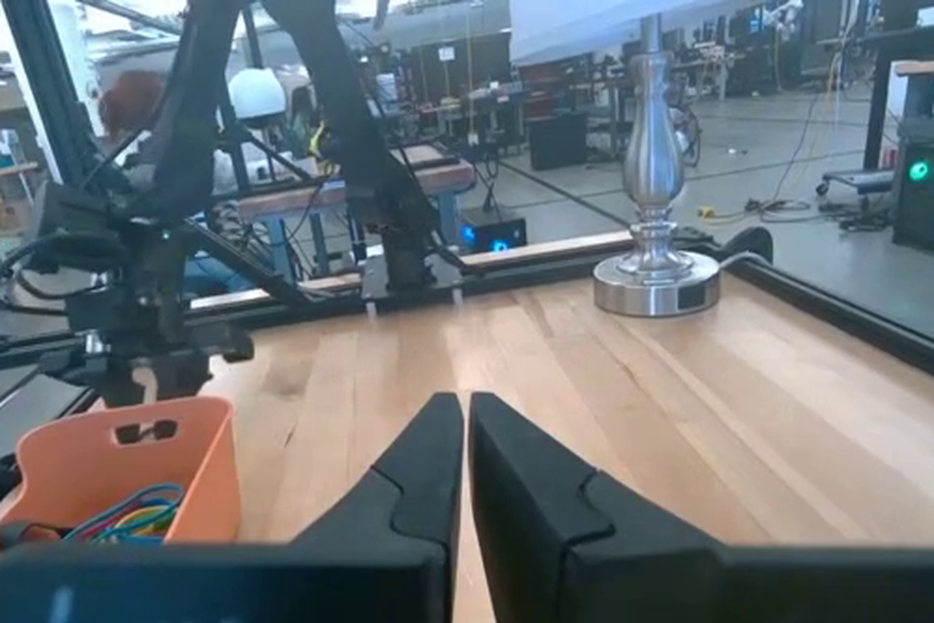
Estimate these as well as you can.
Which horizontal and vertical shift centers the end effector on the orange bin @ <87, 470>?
Needs 22 centimeters left and 17 centimeters down to point at the orange bin @ <87, 470>.
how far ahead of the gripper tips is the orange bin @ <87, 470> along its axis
25 centimeters ahead.
